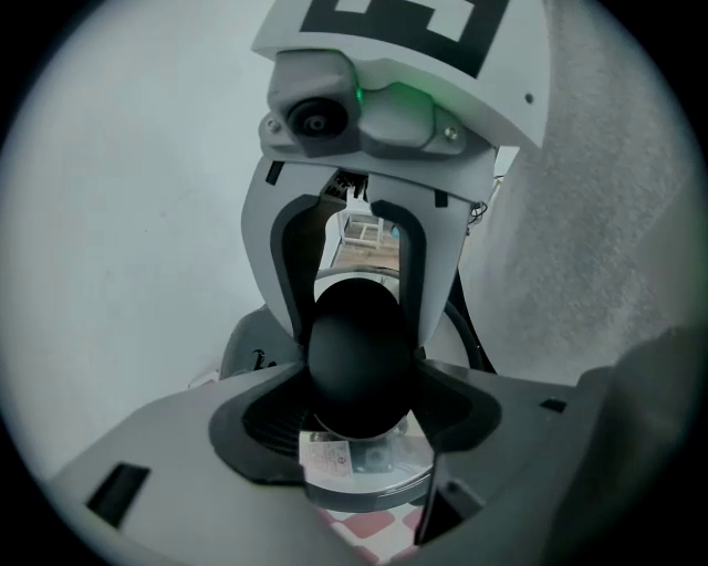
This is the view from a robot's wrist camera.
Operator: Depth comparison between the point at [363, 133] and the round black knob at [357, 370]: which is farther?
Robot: the round black knob at [357, 370]
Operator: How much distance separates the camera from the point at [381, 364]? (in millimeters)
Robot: 80 mm
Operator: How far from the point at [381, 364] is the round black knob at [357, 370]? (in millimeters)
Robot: 12 mm
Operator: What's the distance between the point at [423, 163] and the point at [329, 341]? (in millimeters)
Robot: 103 mm
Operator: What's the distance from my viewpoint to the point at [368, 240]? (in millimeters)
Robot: 1799 mm
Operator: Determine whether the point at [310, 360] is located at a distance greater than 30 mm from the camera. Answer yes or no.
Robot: yes
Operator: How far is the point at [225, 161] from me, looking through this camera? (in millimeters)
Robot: 313 mm
